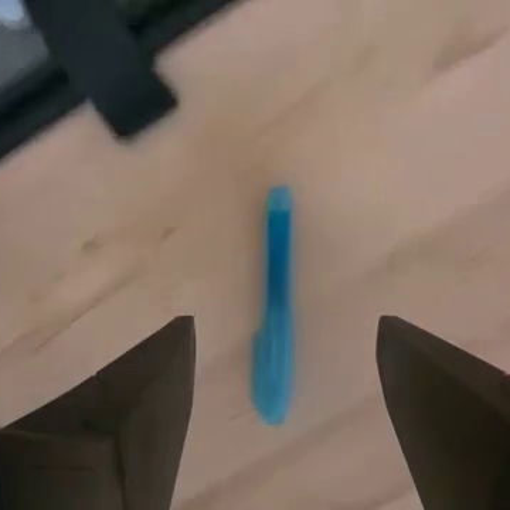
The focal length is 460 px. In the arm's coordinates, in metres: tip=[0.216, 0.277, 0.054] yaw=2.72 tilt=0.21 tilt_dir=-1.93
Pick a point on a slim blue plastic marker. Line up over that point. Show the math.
Slim blue plastic marker: at (274, 342)
Going straight down, the gripper lands at: (278, 280)
Error right in the image ~ -0.001 m
Error up in the image ~ -0.025 m
Image right, in the arm's axes = (cos(yaw), sin(yaw)) = (cos(2.72), sin(2.72)) = (-0.912, 0.409)
Image up, in the arm's axes = (-sin(yaw), cos(yaw)) = (-0.409, -0.912)
Move = error right * image right + error up * image up = -0.001 * (-0.912, 0.409) + (-0.025) * (-0.409, -0.912) = (0.011, 0.022) m
Target = tip + move = (0.216, 0.277) + (0.011, 0.022) = (0.227, 0.299) m
Length of the move = sqrt(0.011**2 + 0.022**2) = 0.025 m
Lined up already (within 0.02 m)? 0.025 >= 0.02, so no
